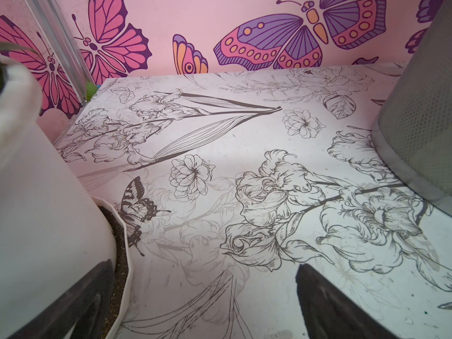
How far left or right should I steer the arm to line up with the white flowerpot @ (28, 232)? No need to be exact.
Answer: Left by 8 cm.
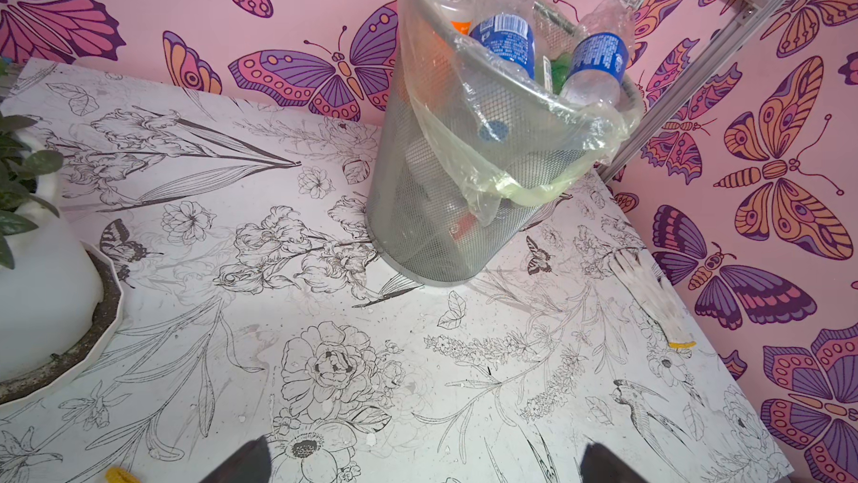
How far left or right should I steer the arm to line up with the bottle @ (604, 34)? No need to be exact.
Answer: Right by 18 cm.
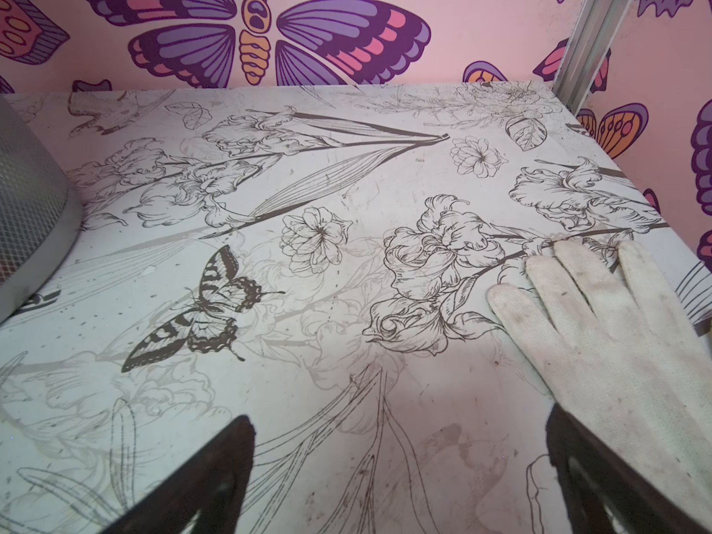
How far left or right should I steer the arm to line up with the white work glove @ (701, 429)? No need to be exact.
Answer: Right by 16 cm.
